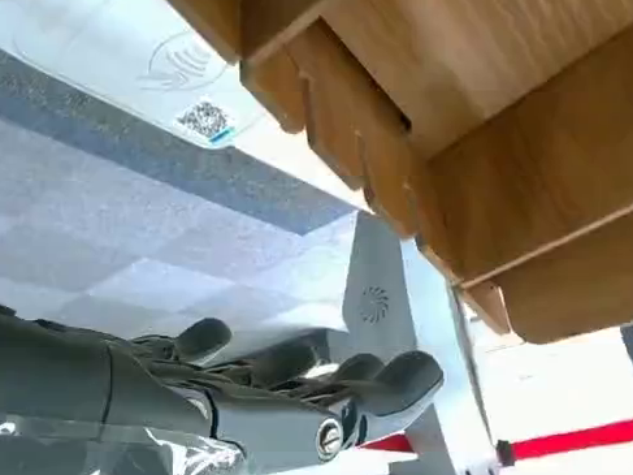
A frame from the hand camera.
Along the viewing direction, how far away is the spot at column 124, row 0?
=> The depth is 18.2 cm.
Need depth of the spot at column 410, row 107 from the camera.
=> Roughly 20.0 cm.
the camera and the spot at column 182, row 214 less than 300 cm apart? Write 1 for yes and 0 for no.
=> 1
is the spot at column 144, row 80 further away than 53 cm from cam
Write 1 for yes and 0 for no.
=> 0
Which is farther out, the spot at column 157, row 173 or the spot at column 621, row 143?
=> Probably the spot at column 157, row 173.
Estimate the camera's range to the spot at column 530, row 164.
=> Roughly 18.5 cm.
